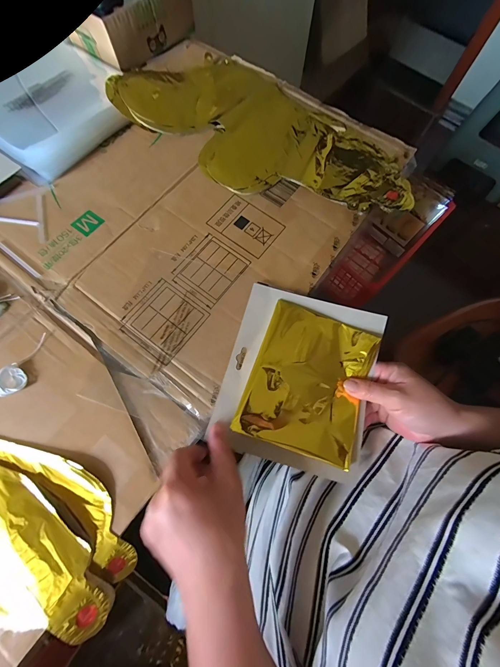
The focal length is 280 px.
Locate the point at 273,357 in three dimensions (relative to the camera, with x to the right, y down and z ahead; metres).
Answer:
(0.027, 0.027, 0.312)

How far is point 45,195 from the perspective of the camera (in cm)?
39.7

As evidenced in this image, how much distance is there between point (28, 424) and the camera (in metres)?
0.29

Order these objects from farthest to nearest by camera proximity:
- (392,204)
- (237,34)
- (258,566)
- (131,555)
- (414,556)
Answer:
(237,34)
(392,204)
(258,566)
(131,555)
(414,556)

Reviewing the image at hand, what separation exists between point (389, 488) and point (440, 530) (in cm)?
10.0

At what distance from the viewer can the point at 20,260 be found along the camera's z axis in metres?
0.36

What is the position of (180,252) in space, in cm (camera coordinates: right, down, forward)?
(-9.2, -10.8, 37.0)

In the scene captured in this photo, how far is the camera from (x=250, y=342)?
1.098 ft

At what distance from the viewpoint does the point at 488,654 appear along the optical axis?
14.5 centimetres

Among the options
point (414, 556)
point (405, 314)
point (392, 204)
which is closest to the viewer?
point (414, 556)

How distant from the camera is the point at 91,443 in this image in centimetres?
29.2

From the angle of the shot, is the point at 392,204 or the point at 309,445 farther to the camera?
the point at 392,204

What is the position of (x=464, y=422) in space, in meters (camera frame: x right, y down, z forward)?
(0.219, 0.091, 0.284)

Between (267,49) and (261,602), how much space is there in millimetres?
1635

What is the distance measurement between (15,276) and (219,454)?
34.4cm

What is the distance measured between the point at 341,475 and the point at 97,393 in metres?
0.28

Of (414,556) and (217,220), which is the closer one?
(414,556)

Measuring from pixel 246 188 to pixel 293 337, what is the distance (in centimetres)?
23.6

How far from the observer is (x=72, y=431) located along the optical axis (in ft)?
0.96

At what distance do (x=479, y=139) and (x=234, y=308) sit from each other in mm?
1943

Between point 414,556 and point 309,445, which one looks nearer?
point 414,556

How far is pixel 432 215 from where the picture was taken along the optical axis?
0.76 meters

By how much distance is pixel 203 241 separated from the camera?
37.6 centimetres
